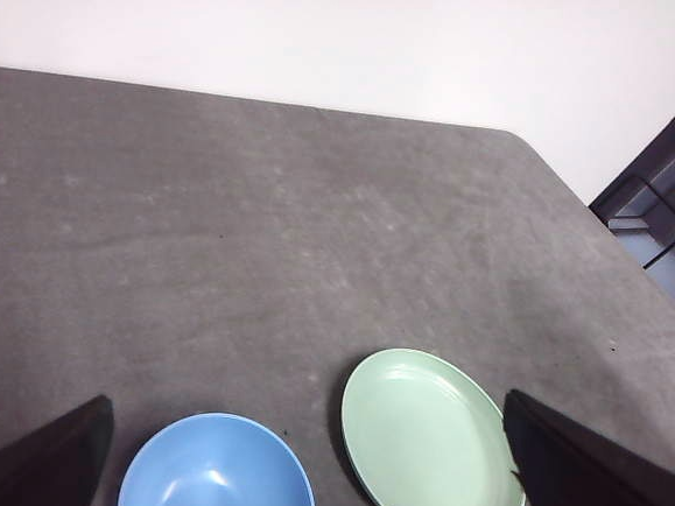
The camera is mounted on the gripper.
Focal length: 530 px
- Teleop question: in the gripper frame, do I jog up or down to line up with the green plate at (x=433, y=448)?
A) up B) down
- B) down
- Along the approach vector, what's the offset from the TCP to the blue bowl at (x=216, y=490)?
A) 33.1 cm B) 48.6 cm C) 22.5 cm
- C) 22.5 cm
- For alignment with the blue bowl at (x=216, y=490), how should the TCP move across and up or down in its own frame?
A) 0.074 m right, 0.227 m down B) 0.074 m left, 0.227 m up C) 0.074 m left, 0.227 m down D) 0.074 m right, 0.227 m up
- C) 0.074 m left, 0.227 m down
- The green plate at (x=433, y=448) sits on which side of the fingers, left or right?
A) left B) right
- B) right
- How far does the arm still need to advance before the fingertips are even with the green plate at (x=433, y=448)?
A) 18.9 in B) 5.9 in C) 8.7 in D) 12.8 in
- D) 12.8 in
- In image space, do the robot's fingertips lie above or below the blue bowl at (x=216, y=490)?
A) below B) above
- B) above
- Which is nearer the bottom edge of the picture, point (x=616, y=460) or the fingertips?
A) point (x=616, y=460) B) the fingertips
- A) point (x=616, y=460)
